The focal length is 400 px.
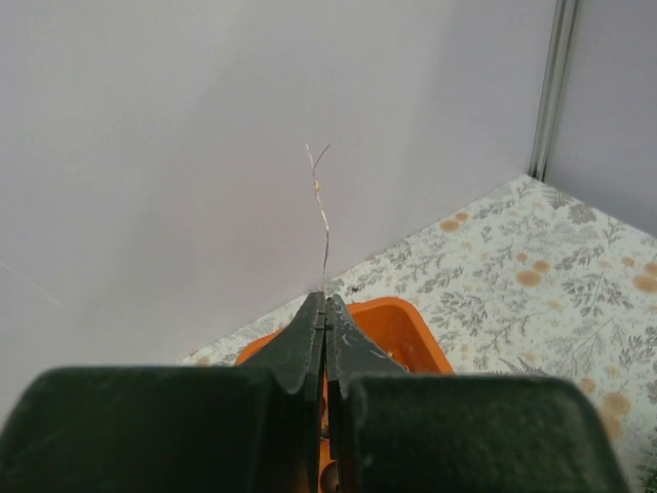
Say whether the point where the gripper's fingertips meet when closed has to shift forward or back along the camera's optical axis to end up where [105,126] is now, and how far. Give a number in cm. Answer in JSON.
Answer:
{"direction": "forward", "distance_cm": 32.9}

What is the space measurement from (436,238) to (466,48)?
0.361m

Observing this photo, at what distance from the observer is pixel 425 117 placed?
0.710 metres

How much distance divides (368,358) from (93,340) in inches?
26.64

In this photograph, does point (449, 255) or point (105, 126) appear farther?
point (449, 255)

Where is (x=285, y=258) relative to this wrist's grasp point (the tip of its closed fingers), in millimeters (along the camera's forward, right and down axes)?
(583, -78, -5)

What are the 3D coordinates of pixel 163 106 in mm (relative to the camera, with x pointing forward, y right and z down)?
(497, -208, -180)

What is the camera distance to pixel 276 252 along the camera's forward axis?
0.713 metres

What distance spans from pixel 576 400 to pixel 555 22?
0.913 meters

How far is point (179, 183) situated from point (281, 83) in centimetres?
19.9

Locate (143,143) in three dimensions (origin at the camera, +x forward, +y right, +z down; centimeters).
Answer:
(50.8, -23.9, -13.7)

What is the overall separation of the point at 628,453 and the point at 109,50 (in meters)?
0.786

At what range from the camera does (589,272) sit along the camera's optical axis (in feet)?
2.321

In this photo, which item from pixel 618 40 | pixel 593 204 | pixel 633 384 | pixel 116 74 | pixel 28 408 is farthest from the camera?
pixel 593 204

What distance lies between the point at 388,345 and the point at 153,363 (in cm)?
42.1

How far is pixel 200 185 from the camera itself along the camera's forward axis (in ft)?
1.892

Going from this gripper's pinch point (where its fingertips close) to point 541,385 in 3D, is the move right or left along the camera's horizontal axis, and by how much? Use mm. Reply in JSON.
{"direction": "right", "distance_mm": 19}

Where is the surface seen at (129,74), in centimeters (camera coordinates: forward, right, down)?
(46.2, -23.3, -20.5)

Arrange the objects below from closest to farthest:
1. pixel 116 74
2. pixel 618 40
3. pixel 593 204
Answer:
pixel 116 74
pixel 618 40
pixel 593 204

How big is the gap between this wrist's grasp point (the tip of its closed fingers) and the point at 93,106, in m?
0.455

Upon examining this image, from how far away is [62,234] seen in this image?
20.44 inches

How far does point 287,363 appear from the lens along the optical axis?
0.082 metres

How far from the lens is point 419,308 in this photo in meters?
0.725

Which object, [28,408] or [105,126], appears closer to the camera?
[28,408]

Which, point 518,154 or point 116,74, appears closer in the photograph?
point 116,74

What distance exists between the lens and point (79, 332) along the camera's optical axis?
0.609 m

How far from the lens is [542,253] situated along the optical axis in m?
0.760
